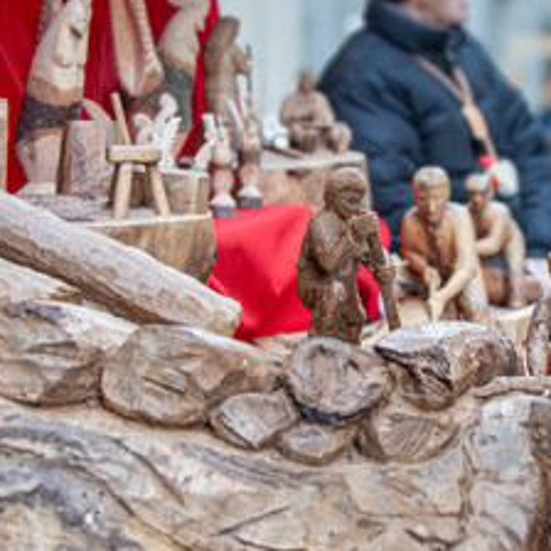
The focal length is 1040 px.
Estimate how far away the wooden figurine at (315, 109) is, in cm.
316.6
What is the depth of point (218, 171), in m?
2.625
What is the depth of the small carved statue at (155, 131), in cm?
251.1
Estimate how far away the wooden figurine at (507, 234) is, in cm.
277.9
